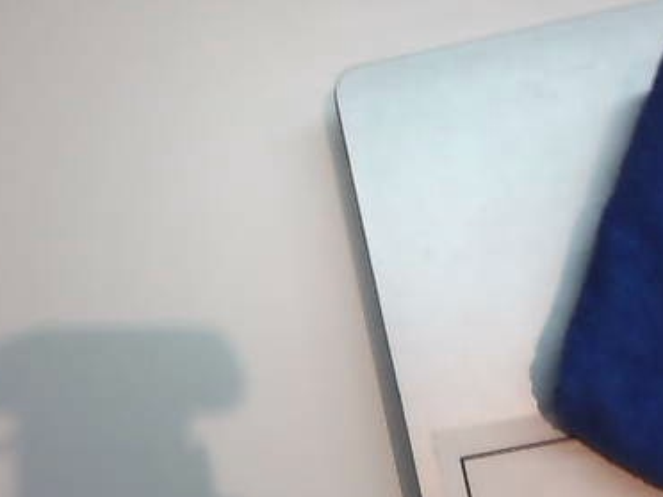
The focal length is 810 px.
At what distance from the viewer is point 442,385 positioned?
252 millimetres

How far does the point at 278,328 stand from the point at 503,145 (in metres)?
0.099

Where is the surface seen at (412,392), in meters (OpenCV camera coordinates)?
(0.025, 0.045, 0.252)

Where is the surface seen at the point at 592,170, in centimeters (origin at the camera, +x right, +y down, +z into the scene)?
(8.6, -2.6, 26.7)

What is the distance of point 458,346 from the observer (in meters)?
0.255

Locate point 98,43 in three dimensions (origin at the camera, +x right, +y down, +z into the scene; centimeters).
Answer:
(-9.2, -8.1, 32.1)

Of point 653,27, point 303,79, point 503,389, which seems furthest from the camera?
point 303,79

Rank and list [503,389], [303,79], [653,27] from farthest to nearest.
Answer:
1. [303,79]
2. [653,27]
3. [503,389]

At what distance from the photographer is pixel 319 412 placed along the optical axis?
0.274 meters

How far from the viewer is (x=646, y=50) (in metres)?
0.278

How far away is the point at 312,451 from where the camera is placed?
0.270 metres

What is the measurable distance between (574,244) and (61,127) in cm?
19.4

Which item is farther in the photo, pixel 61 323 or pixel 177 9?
pixel 177 9

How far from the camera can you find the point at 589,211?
0.864 feet

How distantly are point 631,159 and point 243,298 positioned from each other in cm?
13.6

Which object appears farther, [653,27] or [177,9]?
[177,9]

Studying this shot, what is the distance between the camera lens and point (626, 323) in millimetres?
230

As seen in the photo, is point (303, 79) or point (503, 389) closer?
point (503, 389)

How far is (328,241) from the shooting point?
0.290m

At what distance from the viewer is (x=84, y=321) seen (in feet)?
0.948

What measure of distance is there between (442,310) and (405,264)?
1.9cm

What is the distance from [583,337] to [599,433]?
0.027 meters

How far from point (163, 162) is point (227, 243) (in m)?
0.041
